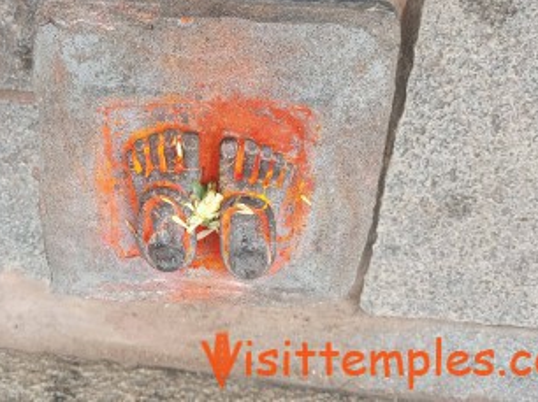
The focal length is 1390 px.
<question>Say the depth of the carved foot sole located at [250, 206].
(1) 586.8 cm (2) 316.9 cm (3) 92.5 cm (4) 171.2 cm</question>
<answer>(4)</answer>
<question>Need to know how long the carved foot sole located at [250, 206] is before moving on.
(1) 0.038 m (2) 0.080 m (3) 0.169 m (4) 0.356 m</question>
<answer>(3)</answer>
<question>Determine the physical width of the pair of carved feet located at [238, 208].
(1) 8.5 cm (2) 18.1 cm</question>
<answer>(2)</answer>
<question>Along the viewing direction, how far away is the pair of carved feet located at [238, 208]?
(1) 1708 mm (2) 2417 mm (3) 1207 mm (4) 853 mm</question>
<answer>(1)</answer>
